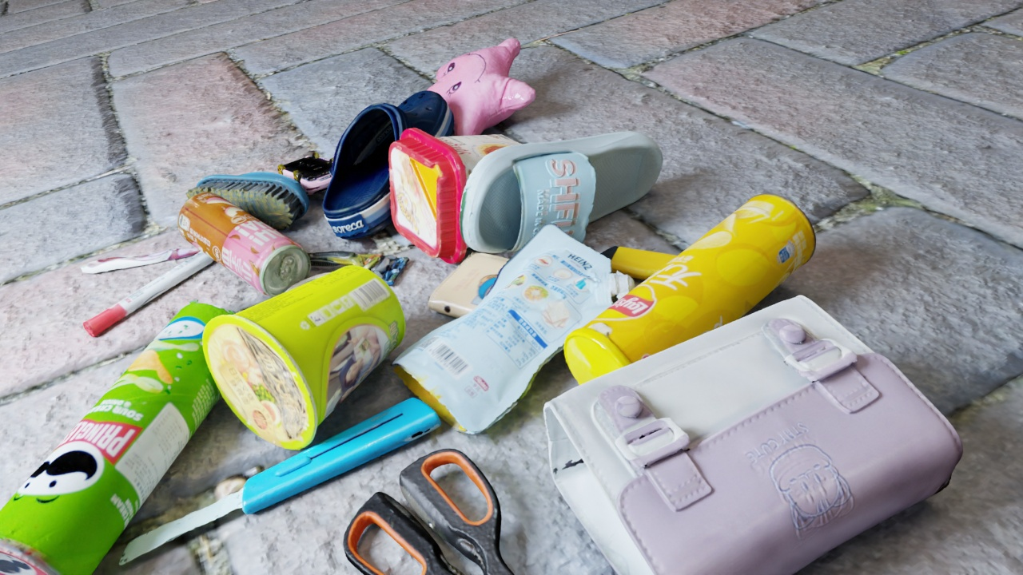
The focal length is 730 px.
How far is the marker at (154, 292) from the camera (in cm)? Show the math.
Opposite edges: (87, 331), (209, 256)
Real size across the view ≈ 14.3 cm
Apparent size = √((209 − 87)² + (331 − 256)²) = 143 px
Depth = focal length × real size / apparent size = 730 × 14.3 / 143 = 73.0 cm
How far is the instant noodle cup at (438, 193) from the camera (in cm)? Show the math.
Opposite edges: (453, 136), (453, 263)
Real size across the view ≈ 12.7 cm
Apparent size = 263 − 136 = 127 px
Depth = focal length × real size / apparent size = 730 × 12.7 / 127 = 73.0 cm
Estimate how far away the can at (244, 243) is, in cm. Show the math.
Opposite edges: (182, 206), (300, 281)
Real size across the view ≈ 13.7 cm
Apparent size = √((300 − 182)² + (281 − 206)²) = 140 px
Depth = focal length × real size / apparent size = 730 × 13.7 / 140 = 71.4 cm
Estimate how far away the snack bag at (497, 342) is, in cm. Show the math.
Opposite edges: (429, 405), (600, 253)
Real size across the view ≈ 17.9 cm
Apparent size = √((600 − 429)² + (405 − 253)²) = 229 px
Depth = focal length × real size / apparent size = 730 × 17.9 / 229 = 57.1 cm
